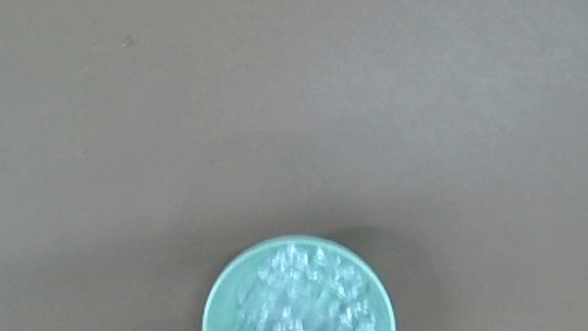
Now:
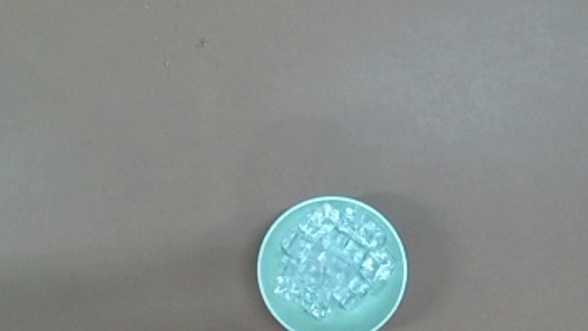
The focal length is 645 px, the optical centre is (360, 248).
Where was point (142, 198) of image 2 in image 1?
[60, 240]
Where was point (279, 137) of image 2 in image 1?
[231, 159]
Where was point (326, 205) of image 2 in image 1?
[290, 247]
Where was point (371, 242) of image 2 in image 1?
[349, 292]
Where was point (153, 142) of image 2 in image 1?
[71, 169]
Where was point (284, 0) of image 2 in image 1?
out of view
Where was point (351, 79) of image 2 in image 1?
[320, 82]
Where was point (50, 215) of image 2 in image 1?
out of view
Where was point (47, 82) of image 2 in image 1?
out of view
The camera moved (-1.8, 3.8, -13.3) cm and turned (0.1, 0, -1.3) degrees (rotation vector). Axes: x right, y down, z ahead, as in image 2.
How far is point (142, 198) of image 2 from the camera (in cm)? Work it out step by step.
Same point in image 1: (60, 240)
Lens distortion: small
Without the rotation = (60, 240) rotated by (-0.1, 0, 1.3) degrees = (60, 234)
Shift in x = 60 - 142 = -82 px
Pixels from centre = 60 - 360 = -300 px
Depth = (focal length * move right - pixels from centre * move ahead) / shift = (645 * (-1.8) - (-300) * (-13.3)) / (-82) = (-1161 - 3990) / (-82) = -5151 / (-82) = 62.8 cm
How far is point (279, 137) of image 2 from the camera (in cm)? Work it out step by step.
Same point in image 1: (231, 159)
Lens distortion: small
Without the rotation = (231, 159) rotated by (-0.1, 0, 1.3) degrees = (233, 157)
Shift in x = 233 - 279 = -46 px
Pixels from centre = 233 - 360 = -127 px
Depth = (focal length * move right - pixels from centre * move ahead) / shift = (645 * (-1.8) - (-127) * (-13.3)) / (-46) = (-1161 - 1689.1) / (-46) = -2850.1 / (-46) = 62.0 cm
